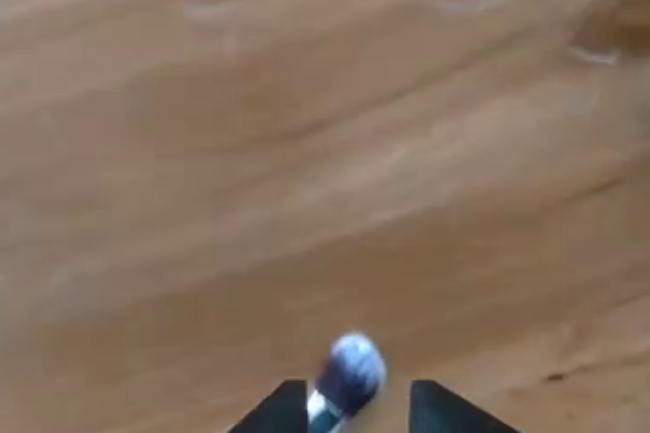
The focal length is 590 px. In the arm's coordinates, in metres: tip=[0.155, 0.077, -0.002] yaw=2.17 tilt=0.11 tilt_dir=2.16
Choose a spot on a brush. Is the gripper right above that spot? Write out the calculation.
Brush: pixel (343, 377)
Spot straight below the gripper: (351, 358)
Offset right in the image ≈ -0.003 m
Offset up in the image ≈ -0.004 m
Image right, in the arm's axes = (cos(yaw), sin(yaw)) = (cos(2.17), sin(2.17)) = (-0.564, 0.826)
Image up, in the arm's axes = (-sin(yaw), cos(yaw)) = (-0.826, -0.564)
Move = offset right × image right + offset up × image up = -0.003 × (-0.564, 0.826) + (-0.004) × (-0.826, -0.564) = (0.005, 0.000) m
New position = tip + move = (0.155, 0.077) + (0.005, 0.000) = (0.160, 0.077) m
Length of the move = √(0.005² + 0.000²) = 0.005 m
Lined up (within 0.02 m)? 0.005 < 0.02, so yes
